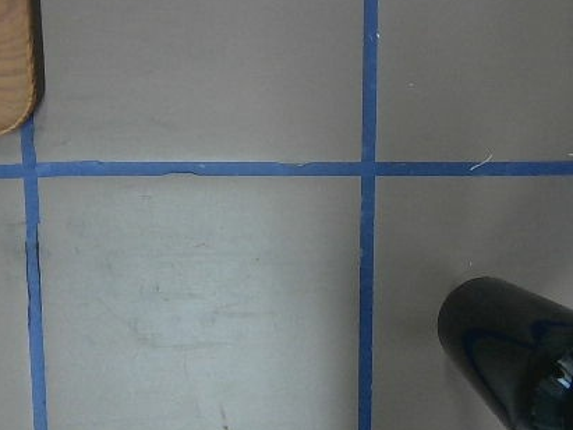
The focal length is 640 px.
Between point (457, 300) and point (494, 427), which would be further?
point (494, 427)

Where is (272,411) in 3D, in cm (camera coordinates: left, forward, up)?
(1.0, 47.7, -14.6)

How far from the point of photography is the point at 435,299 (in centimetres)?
46.6

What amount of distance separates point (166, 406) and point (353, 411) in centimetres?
13.9

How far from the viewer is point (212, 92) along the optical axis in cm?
46.1

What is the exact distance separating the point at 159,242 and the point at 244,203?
0.223 ft

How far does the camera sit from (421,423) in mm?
474

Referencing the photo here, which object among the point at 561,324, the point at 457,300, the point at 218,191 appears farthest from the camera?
the point at 218,191

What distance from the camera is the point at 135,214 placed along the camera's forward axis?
1.542ft

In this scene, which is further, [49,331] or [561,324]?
[49,331]

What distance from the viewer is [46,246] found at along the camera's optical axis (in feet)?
1.56

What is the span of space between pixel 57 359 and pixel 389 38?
33.5cm

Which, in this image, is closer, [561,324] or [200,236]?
[561,324]

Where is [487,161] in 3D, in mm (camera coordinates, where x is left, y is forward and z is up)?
(-143, 457, 38)

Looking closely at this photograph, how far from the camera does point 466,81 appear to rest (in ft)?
1.49

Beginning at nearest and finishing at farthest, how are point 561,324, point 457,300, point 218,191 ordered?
point 561,324, point 457,300, point 218,191

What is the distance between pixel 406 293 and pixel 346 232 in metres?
0.06

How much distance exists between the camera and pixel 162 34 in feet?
1.51

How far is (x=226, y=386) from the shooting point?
0.48 m

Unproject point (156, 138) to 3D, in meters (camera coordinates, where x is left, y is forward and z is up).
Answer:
(0.092, 0.465, 0.054)

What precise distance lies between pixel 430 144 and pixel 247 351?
0.657 feet

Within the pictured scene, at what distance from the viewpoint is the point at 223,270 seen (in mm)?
471

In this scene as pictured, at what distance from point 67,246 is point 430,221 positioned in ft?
0.86
